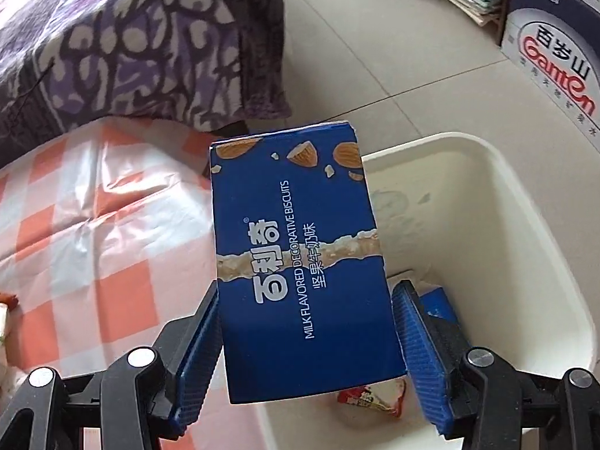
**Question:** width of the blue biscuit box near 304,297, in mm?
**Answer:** Roughly 52 millimetres.

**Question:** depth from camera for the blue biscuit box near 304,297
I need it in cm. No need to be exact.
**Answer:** 11 centimetres.

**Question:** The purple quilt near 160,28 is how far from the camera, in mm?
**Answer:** The depth is 368 millimetres.

